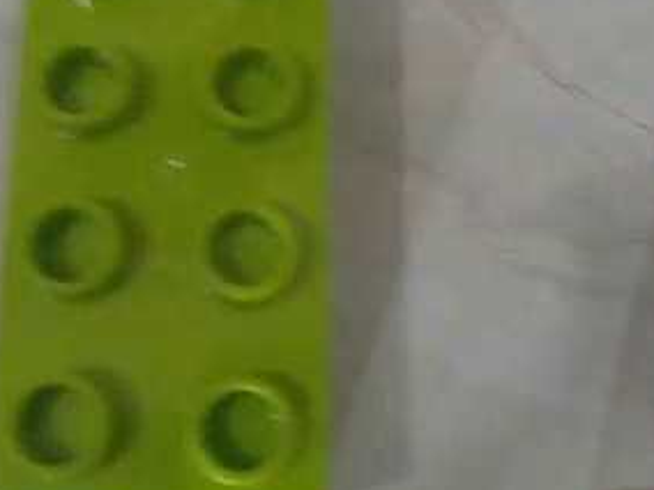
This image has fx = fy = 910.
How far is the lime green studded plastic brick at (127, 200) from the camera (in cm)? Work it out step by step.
Actual span ≈ 3.0 cm
Opposite edges: (9, 198), (326, 205)
Span in pixels = √((326 - 9)² + (205 - 198)²) = 317 px
Distance = focal length · actual span / span in pixels = 910 · 3.0 / 317 = 8.6 cm
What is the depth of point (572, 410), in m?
0.10
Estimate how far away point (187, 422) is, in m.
0.08
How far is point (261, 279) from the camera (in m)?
0.09
